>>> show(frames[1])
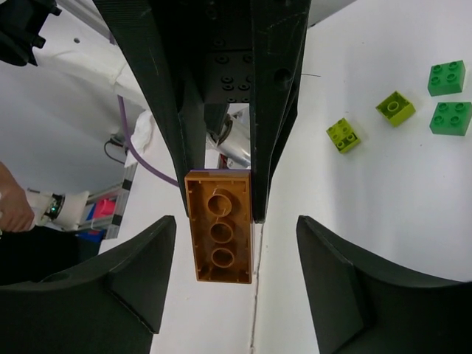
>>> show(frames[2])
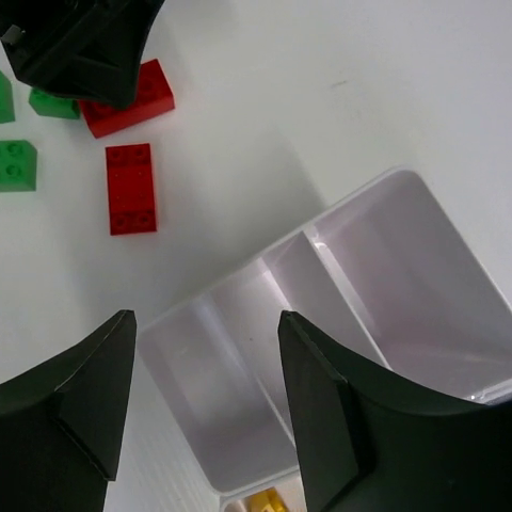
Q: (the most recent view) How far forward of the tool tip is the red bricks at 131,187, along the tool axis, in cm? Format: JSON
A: {"estimate_cm": 14.5}
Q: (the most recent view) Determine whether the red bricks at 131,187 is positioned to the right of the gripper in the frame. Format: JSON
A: {"estimate": false}
